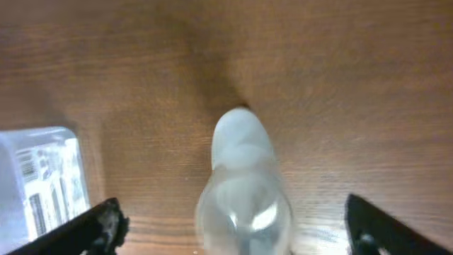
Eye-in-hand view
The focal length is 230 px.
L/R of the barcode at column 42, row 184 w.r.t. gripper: left
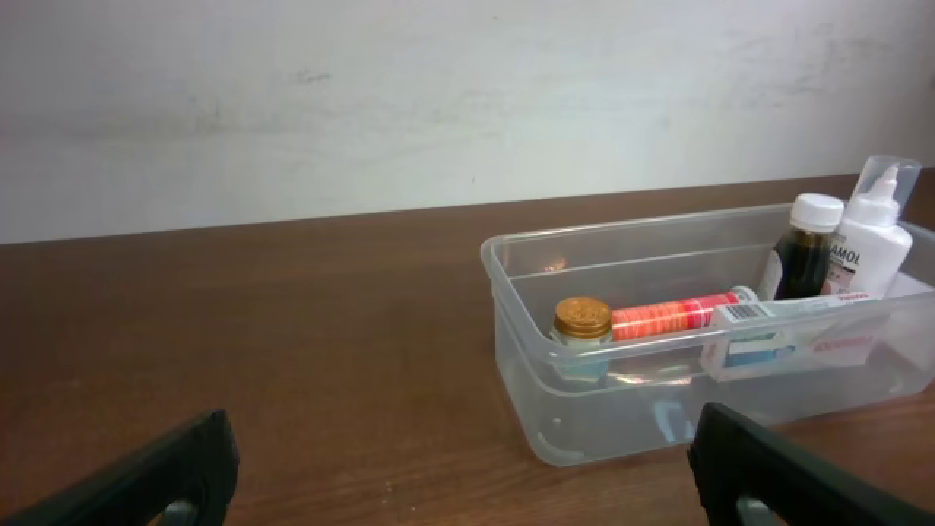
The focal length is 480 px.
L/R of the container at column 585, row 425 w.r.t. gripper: right
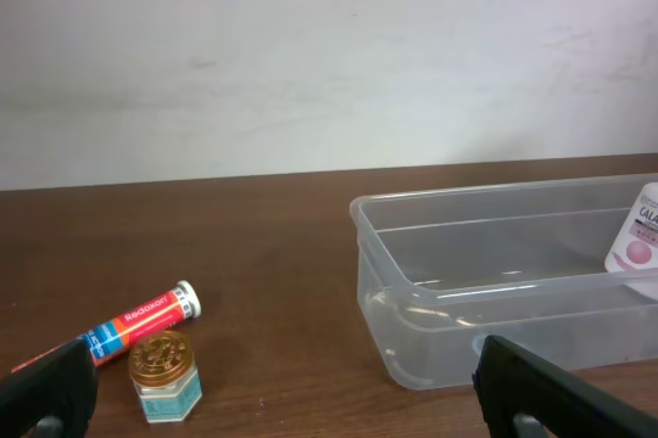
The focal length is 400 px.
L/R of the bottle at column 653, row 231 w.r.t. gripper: right
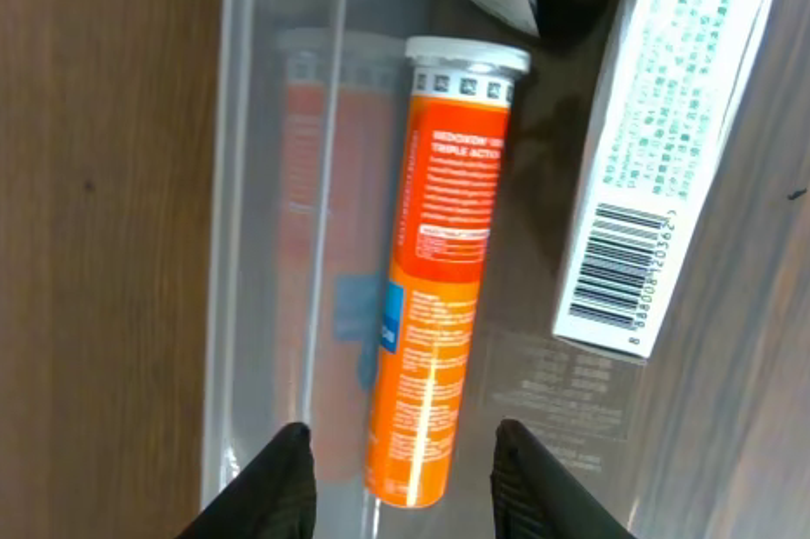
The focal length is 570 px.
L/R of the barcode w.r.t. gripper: right
